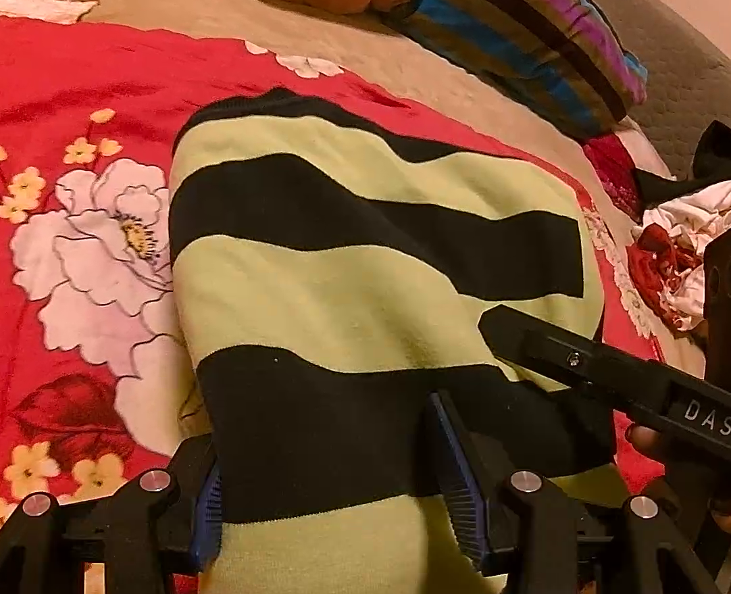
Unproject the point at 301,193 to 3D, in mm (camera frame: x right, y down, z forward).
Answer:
(-21, -34, 134)

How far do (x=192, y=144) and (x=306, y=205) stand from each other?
0.190ft

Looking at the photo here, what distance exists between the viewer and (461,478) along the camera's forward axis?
0.278 ft

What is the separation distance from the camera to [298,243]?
0.415 ft

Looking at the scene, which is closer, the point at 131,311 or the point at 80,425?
the point at 80,425

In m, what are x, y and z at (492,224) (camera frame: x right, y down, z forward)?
(0.058, -0.033, 0.180)

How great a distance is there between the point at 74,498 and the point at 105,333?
0.087 metres

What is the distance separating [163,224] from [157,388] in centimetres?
10.5

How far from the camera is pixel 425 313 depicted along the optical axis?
0.416 feet

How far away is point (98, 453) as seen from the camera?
0.151 metres

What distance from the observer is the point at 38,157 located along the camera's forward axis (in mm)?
204

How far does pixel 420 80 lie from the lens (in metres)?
0.586

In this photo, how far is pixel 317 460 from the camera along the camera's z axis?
0.302 feet

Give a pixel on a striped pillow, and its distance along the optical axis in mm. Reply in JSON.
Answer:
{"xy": [530, 26], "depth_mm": 670}

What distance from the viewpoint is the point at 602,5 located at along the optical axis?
116.6cm

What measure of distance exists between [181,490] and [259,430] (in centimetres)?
2.4

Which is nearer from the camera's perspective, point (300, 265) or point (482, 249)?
point (300, 265)
